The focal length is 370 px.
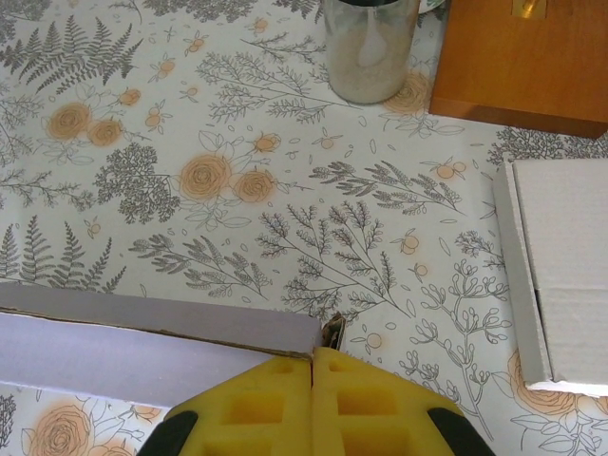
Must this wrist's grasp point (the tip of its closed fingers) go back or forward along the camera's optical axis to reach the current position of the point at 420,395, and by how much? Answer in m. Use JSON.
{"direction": "back", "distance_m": 0.026}

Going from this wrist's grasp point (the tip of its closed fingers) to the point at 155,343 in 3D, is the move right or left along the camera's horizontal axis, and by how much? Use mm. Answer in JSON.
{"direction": "left", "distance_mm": 41}

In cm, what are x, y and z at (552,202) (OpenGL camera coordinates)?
(14.4, 1.5, -21.6)

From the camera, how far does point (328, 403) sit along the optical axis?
65 mm

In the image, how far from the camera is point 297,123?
0.30 m

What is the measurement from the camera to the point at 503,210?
0.771 feet

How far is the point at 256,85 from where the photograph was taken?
1.041 feet

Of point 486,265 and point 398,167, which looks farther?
point 398,167

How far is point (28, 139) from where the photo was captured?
323mm

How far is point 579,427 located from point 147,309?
23.2 centimetres

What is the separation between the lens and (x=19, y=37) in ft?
1.24

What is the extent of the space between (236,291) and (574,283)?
19.9 centimetres

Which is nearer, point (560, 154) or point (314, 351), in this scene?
point (314, 351)

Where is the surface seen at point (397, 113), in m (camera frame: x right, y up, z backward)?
(0.071, 0.089, -0.290)

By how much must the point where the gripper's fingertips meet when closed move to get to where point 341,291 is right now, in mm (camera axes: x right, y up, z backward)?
(21, -6, -149)

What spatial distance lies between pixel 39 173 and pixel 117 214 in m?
0.09

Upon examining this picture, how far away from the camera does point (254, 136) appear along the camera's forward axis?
0.30 meters

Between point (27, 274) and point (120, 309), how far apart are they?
0.23 m

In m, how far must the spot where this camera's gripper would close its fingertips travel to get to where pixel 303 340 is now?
0.008

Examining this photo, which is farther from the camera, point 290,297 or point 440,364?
point 290,297

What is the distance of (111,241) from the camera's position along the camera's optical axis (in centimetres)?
27.5

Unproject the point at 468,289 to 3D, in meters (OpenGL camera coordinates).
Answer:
(0.103, -0.039, -0.234)

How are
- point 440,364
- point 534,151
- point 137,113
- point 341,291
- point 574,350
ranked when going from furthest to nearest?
point 137,113
point 534,151
point 341,291
point 440,364
point 574,350

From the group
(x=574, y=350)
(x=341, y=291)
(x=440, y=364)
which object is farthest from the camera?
(x=341, y=291)

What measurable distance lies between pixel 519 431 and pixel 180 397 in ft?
0.64

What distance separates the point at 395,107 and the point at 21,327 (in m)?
0.27

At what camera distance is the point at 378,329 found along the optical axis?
23.1 centimetres
